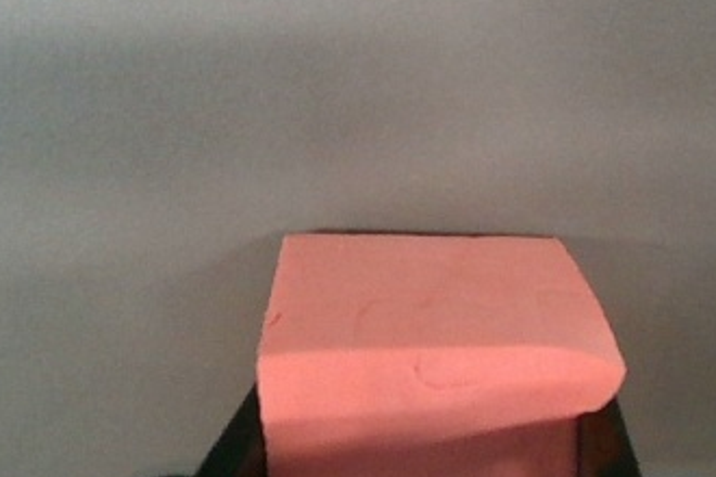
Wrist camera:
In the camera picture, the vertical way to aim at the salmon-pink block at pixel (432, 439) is up.
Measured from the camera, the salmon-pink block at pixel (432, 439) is 14 centimetres away.
